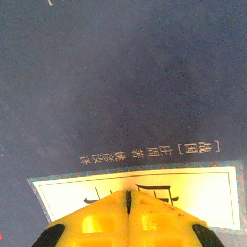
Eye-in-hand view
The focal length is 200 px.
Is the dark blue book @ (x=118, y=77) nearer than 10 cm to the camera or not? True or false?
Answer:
true
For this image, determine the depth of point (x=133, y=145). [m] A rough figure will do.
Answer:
0.09 m
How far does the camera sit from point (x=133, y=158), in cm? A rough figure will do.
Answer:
9 cm
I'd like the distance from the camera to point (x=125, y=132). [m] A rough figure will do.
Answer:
0.09 m
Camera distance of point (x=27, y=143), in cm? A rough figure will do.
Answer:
10 cm
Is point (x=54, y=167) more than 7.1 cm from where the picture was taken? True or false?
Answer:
true
